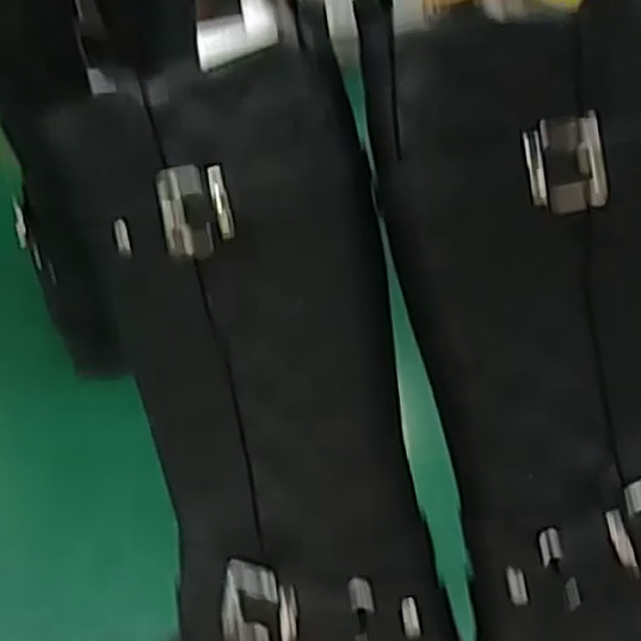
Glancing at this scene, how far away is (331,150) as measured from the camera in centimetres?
29.2

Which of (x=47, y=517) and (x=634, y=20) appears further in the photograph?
(x=47, y=517)

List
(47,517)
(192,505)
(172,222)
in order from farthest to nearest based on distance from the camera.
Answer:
(47,517) > (192,505) > (172,222)

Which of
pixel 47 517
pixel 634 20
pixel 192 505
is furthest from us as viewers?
pixel 47 517

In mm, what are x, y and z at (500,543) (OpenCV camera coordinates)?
(63, 78, 308)

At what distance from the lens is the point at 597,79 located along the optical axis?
0.278 meters

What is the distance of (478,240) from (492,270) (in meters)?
0.012

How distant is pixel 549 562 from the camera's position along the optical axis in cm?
30.1

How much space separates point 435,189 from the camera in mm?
289

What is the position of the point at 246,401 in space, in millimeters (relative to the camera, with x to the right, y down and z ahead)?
(-27, 29, 319)

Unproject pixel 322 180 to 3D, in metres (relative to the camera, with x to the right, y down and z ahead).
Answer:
(0.001, -0.048, 0.294)

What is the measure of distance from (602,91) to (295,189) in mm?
107

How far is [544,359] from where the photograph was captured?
30.3cm

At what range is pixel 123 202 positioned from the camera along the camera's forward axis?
32.4cm

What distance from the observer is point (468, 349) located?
305mm

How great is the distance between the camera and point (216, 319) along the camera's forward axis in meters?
0.316

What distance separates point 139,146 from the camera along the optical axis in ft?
1.032

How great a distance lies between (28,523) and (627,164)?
0.475 metres

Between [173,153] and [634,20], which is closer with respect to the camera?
[634,20]

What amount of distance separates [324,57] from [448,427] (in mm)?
139

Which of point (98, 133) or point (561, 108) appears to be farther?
point (98, 133)

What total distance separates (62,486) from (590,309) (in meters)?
0.444

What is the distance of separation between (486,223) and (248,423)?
0.112m
